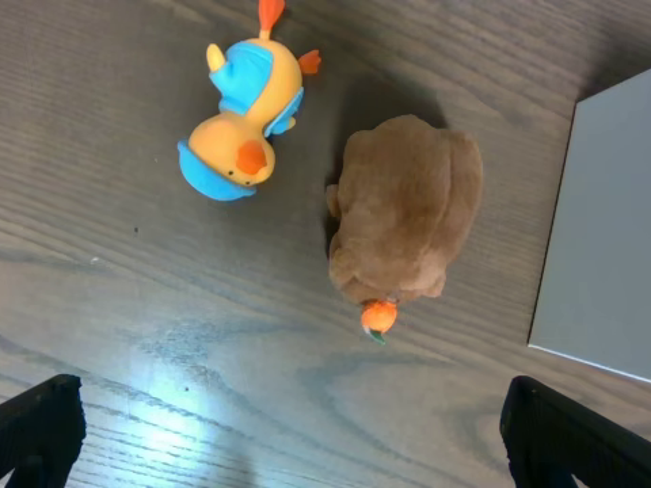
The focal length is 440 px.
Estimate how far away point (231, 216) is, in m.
0.298
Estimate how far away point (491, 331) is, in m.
0.314
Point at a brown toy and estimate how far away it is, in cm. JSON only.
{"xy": [406, 194], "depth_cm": 22.5}
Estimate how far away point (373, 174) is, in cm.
24.0
